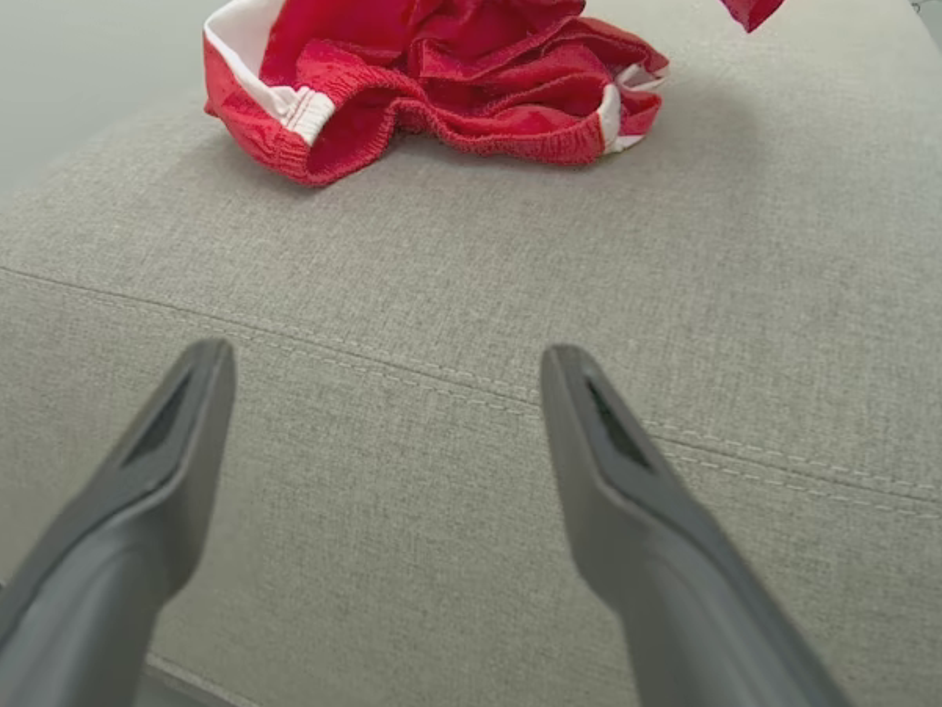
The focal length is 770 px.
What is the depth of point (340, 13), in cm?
37.3
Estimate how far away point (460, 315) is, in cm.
29.1
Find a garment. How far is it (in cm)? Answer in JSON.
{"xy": [416, 32], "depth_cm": 38.2}
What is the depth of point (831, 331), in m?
0.265
